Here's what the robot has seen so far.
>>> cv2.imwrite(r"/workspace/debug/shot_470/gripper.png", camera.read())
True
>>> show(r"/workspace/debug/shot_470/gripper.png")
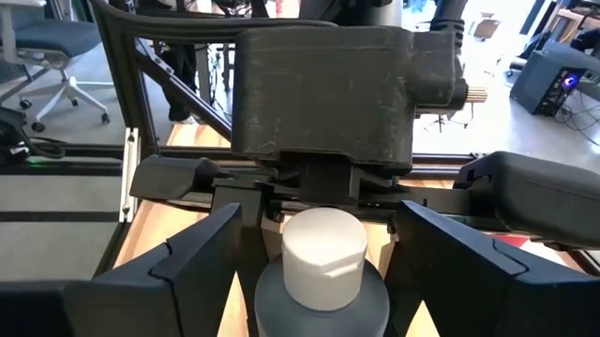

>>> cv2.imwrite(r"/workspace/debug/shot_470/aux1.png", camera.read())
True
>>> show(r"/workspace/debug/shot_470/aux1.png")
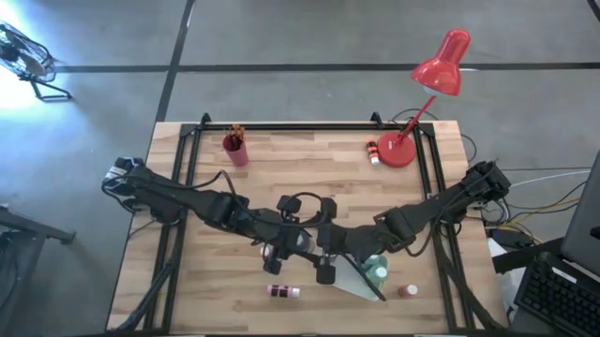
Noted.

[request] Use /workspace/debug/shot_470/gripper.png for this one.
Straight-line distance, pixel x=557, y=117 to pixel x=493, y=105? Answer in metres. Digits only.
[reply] 0.57
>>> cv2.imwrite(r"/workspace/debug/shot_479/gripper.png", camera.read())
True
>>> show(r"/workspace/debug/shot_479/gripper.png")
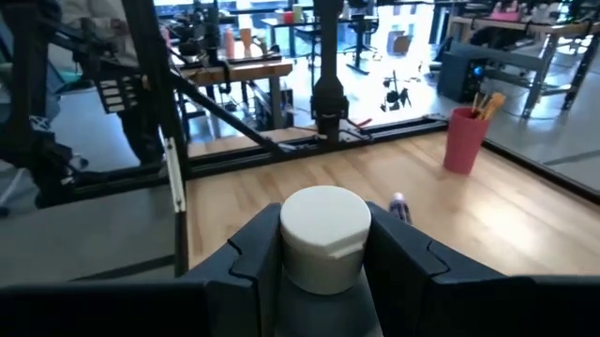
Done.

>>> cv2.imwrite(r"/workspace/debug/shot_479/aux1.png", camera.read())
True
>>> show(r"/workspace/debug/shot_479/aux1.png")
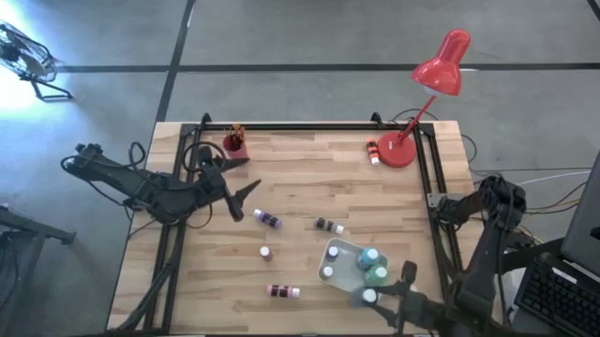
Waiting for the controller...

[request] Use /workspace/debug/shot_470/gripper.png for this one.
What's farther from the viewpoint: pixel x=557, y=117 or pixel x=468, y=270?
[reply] pixel x=557, y=117
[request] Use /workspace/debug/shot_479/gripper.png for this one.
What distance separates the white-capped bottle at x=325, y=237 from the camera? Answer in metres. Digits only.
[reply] 0.08
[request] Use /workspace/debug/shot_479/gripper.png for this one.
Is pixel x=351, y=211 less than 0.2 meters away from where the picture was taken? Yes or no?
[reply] yes
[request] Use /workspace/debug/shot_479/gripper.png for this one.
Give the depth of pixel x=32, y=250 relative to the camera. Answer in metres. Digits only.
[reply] 1.67
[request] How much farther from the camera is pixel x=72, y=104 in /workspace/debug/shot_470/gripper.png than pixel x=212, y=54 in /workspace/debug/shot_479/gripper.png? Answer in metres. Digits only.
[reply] 0.59
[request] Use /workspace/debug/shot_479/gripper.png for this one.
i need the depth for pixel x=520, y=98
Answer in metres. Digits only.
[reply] 3.31
